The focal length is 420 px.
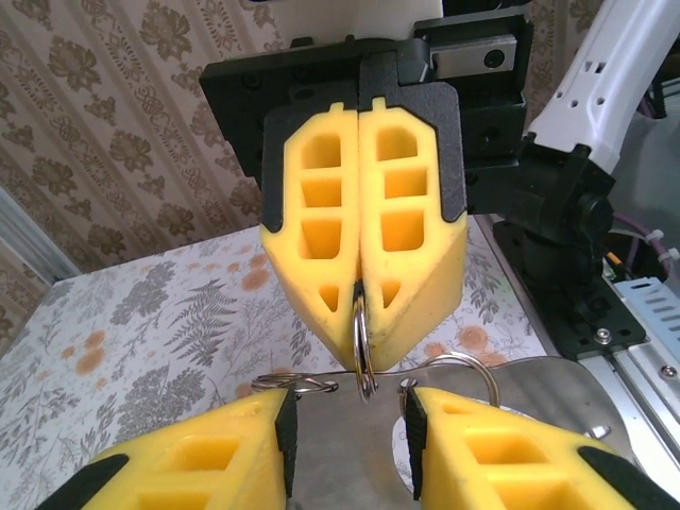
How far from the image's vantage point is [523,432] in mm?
70

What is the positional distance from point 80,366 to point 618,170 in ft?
2.46

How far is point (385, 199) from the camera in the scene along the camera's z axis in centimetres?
10.6

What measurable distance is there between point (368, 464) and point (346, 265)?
301 mm

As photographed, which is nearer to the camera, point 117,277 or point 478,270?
point 478,270

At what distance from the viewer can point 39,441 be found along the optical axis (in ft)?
1.51

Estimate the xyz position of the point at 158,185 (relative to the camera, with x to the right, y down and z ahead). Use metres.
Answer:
(-0.307, -0.117, 0.685)

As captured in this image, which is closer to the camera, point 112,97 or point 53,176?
point 112,97

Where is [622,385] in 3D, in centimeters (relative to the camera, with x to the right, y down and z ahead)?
(23.0, 10.7, 33.9)

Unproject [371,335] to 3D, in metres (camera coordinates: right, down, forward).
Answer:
(0.006, 0.017, 0.091)

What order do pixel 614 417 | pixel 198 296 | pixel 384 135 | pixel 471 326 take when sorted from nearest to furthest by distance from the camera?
pixel 384 135 < pixel 614 417 < pixel 471 326 < pixel 198 296

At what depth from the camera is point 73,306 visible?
0.65 metres

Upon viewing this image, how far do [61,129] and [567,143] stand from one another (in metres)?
0.68

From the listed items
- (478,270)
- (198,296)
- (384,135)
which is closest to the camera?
(384,135)

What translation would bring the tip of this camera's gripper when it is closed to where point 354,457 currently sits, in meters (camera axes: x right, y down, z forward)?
(0.007, 0.137, 0.257)

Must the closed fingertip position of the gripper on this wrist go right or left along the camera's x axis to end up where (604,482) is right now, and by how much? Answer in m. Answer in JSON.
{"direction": "right", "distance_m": 0.033}

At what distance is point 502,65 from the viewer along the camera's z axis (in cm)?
12.8

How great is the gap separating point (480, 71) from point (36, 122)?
27.81 inches

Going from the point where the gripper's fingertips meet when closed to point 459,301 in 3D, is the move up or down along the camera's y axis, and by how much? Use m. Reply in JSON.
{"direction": "up", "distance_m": 0.022}

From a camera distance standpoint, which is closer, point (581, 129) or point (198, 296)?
point (581, 129)

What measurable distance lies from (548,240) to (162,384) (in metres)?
0.44

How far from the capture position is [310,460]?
35.9 cm

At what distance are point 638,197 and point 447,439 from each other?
1.782 feet

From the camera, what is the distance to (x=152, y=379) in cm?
48.5

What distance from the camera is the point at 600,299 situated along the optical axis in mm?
384

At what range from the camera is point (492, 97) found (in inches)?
5.34

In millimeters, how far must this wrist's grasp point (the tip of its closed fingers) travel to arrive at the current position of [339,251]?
38
